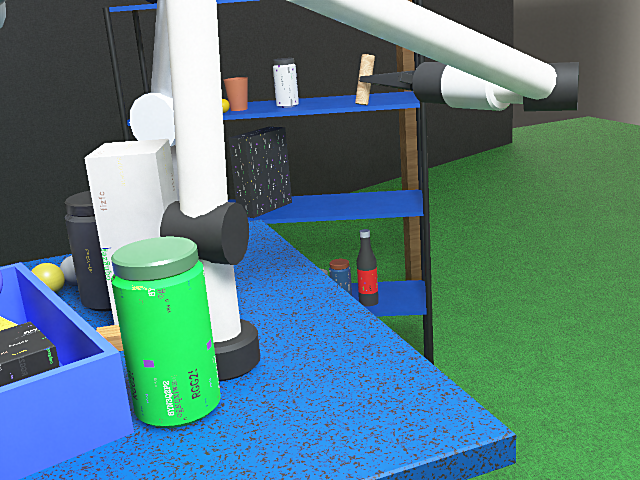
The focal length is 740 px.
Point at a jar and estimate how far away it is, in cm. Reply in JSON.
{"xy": [165, 331], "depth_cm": 58.4}
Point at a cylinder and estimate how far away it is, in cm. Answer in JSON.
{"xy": [363, 85], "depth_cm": 112.3}
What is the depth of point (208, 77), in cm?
63.1
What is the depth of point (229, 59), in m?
3.926
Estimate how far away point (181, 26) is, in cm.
61.9
